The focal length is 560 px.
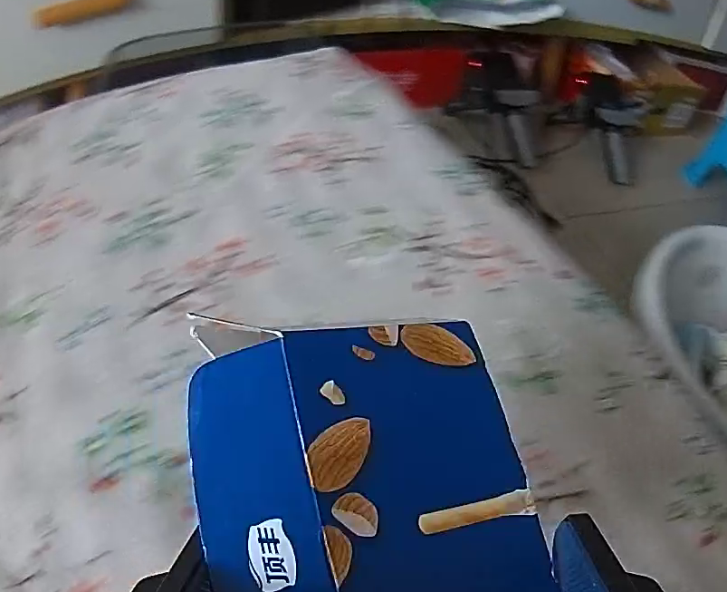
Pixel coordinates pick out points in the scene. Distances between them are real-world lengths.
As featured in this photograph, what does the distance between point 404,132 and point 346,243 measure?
10.4cm

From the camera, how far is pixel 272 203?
263mm

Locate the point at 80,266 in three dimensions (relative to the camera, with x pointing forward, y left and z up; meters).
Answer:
(0.228, 0.128, 0.017)

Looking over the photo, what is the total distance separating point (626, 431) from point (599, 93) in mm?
896

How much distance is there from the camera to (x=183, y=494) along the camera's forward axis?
0.16 m

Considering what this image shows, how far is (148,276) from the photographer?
0.742 feet

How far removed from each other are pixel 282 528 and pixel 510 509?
46 millimetres

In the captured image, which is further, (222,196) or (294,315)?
(222,196)

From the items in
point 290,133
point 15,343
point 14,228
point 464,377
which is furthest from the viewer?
point 290,133

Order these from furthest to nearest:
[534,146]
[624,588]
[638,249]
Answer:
[534,146]
[638,249]
[624,588]

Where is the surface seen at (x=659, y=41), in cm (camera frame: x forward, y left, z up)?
(95.8, -59.8, 55.8)

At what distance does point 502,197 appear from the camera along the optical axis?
0.936 ft

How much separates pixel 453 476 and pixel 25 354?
180 millimetres

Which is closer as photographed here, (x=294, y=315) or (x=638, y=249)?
(x=294, y=315)

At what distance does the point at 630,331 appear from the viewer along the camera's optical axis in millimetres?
231

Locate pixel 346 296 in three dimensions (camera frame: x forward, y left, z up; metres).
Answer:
(0.227, 0.007, 0.000)

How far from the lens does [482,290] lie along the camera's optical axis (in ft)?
0.78

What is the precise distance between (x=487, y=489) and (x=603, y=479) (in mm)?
100

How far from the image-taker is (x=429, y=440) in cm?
10.7

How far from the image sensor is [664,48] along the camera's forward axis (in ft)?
3.40

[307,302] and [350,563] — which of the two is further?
[307,302]

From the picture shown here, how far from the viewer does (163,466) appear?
0.17m
